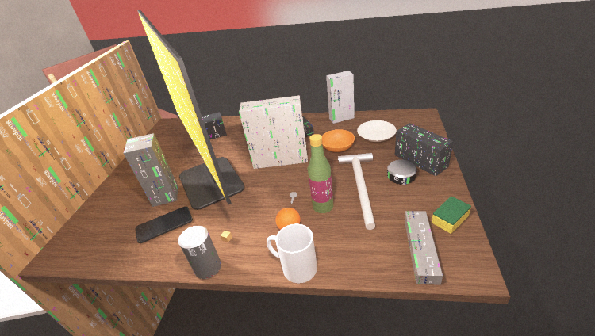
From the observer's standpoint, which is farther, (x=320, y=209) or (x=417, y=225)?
(x=320, y=209)

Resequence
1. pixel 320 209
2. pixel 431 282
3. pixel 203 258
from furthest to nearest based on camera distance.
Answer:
pixel 320 209 > pixel 203 258 > pixel 431 282

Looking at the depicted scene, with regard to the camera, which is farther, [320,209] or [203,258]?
[320,209]

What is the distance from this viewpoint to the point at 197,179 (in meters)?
1.102

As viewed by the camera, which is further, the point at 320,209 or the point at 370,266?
the point at 320,209

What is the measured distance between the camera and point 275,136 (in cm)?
105.3

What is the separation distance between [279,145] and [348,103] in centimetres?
36.3

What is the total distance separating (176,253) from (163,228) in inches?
4.13

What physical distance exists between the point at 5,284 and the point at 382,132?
55.71 inches

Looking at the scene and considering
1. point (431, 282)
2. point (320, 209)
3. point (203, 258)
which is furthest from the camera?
point (320, 209)

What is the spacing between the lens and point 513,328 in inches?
49.75

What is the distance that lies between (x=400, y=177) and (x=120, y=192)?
2.935 ft

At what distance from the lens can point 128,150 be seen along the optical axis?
0.922 m

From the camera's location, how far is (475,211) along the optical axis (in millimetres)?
855

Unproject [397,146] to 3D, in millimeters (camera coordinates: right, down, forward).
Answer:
(323, -70, 1057)

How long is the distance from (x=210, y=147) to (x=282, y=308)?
1.007m

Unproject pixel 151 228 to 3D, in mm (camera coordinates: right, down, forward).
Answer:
(-412, 171, 949)

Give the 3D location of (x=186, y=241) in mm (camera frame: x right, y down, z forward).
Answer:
(-243, 161, 738)

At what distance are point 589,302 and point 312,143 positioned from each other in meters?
1.386

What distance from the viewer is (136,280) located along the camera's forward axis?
2.704ft

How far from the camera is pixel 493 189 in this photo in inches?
73.29

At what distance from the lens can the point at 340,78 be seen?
47.20 inches

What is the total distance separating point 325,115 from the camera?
4.459 ft
